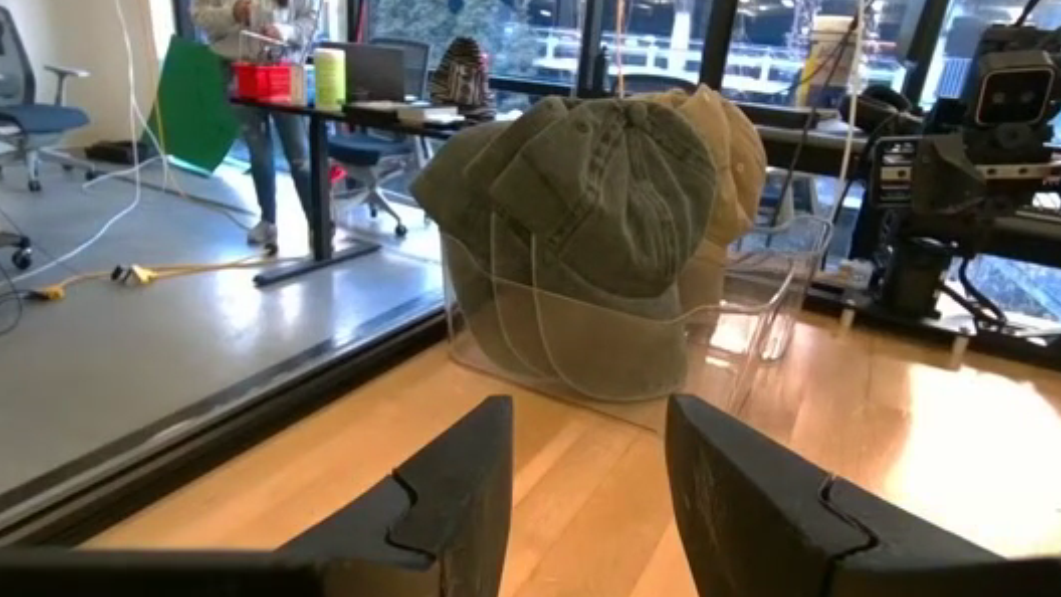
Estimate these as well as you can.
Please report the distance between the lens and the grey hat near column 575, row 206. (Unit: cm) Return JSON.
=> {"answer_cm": 45.1}
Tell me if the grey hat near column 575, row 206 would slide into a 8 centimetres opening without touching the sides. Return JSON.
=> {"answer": false}
